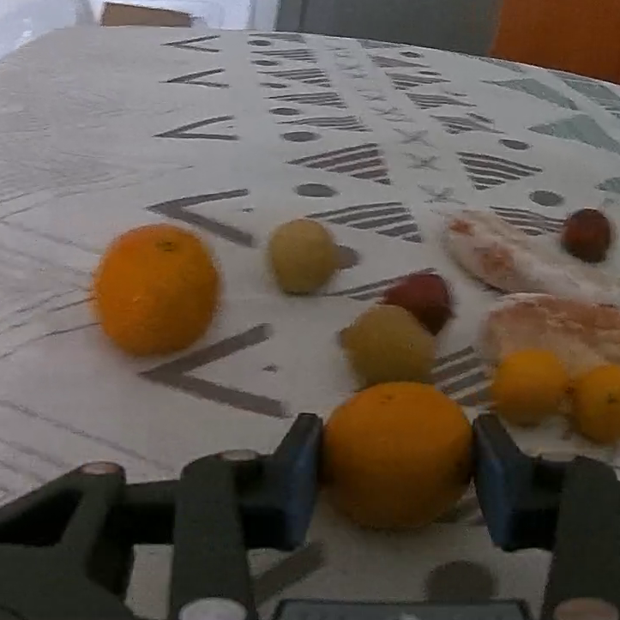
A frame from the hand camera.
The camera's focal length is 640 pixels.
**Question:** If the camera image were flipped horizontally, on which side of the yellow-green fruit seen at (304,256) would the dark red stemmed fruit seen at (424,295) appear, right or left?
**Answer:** Left

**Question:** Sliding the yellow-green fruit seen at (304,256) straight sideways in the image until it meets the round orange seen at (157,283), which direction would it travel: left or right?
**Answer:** Left

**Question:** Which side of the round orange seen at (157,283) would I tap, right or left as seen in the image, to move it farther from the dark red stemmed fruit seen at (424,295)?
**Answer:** Right

